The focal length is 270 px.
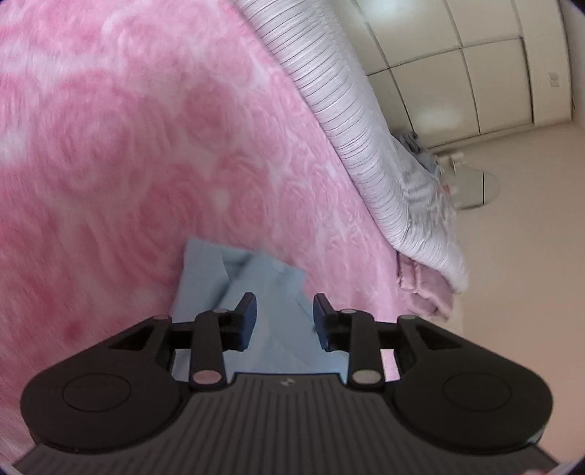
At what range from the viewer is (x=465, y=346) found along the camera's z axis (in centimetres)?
6.4

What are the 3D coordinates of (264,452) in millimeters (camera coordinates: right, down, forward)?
(-4, 39, 38)

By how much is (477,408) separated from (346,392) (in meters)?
0.032

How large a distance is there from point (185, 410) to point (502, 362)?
8.2cm

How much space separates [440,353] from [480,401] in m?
0.021

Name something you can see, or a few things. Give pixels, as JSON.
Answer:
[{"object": "round glass table", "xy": [474, 186]}, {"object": "striped white-grey rolled duvet", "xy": [365, 128]}, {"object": "pink floral blanket", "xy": [128, 164]}, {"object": "light blue garment", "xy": [256, 288]}]

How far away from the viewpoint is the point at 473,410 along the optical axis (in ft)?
0.132

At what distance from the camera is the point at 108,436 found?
3.4 centimetres

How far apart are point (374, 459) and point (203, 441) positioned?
31 millimetres

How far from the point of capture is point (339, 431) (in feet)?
0.140

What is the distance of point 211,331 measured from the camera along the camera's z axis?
83 mm

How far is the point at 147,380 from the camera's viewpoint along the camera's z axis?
0.054 m

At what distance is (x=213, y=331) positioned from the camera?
0.082 meters

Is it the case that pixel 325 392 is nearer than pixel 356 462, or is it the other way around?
pixel 356 462

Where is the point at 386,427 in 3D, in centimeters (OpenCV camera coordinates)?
(2.0, 3.8, 4.2)

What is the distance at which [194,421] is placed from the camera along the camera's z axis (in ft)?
0.144
